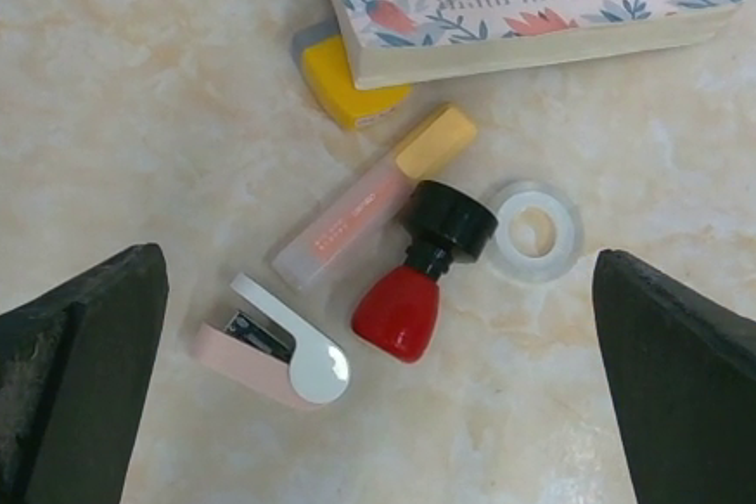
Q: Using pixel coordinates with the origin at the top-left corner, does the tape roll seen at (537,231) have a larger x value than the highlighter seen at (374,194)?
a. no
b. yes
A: b.
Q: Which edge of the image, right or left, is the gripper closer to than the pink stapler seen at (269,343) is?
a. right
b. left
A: a.
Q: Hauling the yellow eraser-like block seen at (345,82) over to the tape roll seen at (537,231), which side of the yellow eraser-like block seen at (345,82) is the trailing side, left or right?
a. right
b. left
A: b.
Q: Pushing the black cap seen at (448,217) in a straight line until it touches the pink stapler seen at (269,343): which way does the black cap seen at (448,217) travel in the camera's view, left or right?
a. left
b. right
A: a.
